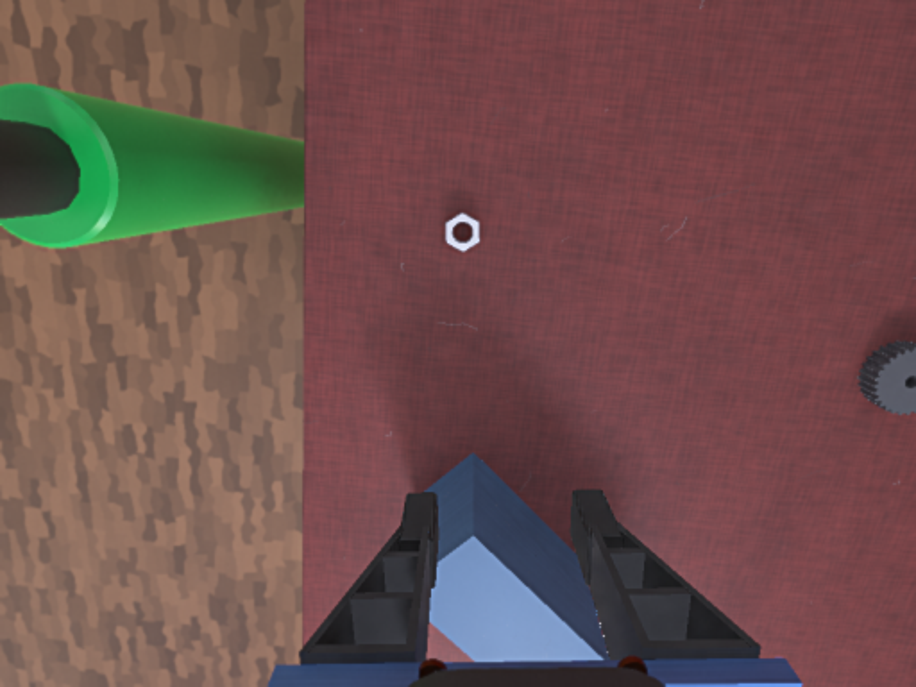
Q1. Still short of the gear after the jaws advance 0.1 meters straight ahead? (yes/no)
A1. Yes.

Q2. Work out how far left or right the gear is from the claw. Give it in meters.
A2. Right 0.254 meters.

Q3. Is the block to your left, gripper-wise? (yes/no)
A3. No.

